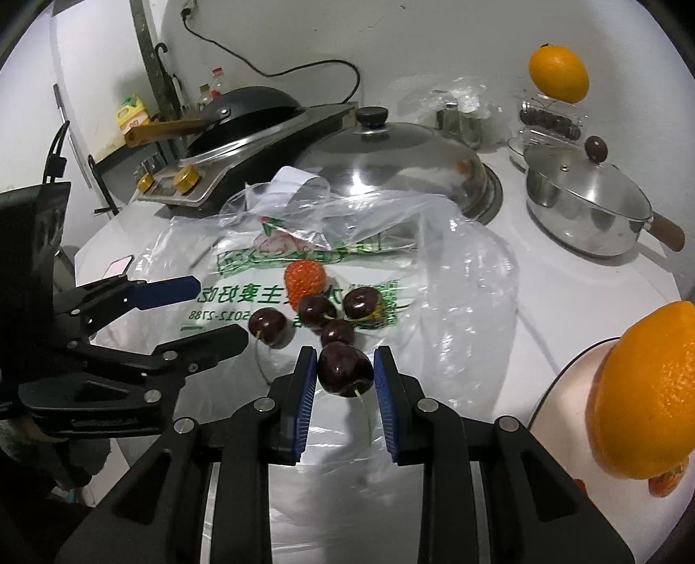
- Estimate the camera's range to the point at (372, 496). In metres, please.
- Approx. 0.110 meters
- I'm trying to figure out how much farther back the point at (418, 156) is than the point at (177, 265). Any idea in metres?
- Approx. 0.035 meters
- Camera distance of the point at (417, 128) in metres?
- Approx. 0.307 meters
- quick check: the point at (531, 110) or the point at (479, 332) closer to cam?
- The point at (479, 332)
